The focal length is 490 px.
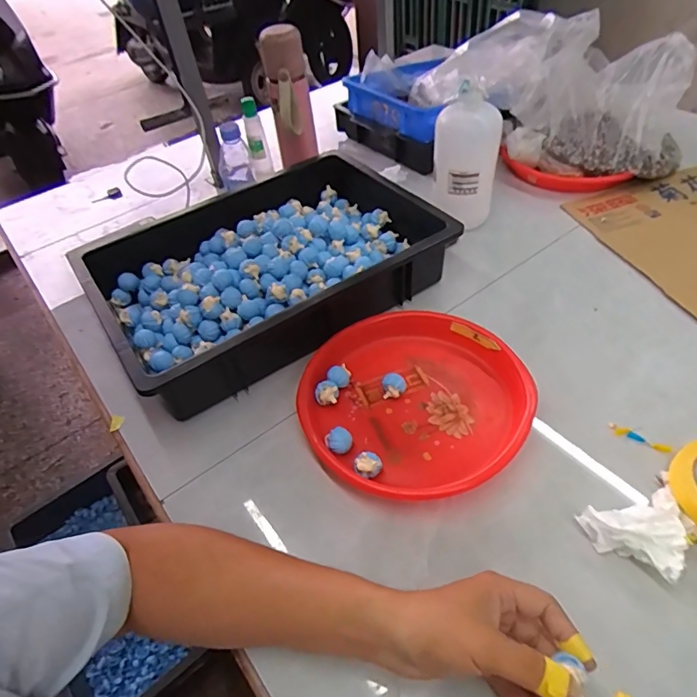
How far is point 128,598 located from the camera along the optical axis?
1.261 ft

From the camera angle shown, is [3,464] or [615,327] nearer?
[615,327]

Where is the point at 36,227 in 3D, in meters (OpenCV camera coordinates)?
(-0.563, -0.219, 0.895)

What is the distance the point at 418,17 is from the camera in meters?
2.293

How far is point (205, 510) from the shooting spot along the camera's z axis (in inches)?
20.28

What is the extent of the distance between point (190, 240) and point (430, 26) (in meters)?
2.125

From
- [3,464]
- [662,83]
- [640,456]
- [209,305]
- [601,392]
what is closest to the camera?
[640,456]

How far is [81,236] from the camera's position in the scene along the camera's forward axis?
2.811 feet

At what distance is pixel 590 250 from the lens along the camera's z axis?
73.2cm

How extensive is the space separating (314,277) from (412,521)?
13.62 inches

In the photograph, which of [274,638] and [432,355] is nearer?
[274,638]

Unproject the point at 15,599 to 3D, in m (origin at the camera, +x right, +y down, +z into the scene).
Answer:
(-0.214, 0.161, 0.308)

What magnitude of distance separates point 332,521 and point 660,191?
74.0cm

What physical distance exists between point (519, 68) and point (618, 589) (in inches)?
34.73

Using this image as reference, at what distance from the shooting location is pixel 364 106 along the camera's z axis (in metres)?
0.955

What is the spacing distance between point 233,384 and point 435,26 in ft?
7.593

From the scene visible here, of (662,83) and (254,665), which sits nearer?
(254,665)

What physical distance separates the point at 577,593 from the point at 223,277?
0.518 meters

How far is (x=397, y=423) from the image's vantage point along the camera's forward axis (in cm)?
54.7

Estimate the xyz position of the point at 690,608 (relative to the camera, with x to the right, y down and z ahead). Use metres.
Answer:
(0.284, 0.216, 0.397)

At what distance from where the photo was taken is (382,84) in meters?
1.031

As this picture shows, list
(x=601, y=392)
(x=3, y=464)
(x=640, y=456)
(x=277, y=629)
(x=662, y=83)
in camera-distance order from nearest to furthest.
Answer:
(x=277, y=629) < (x=640, y=456) < (x=601, y=392) < (x=662, y=83) < (x=3, y=464)

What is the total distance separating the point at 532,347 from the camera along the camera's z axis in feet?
1.999
